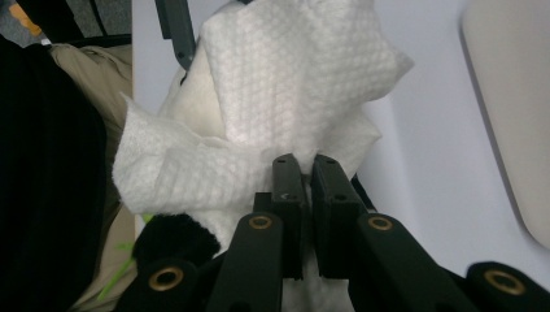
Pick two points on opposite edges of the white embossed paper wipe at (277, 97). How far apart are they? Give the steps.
Actual span ~ 11.5 cm
Edge pixels: (122, 199), (380, 30)
Span in the image = sqrt((380 - 122)**2 + (199 - 30)**2) = 308 px
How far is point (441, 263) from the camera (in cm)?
23.1
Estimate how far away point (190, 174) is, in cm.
10.2
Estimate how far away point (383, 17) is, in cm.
28.5
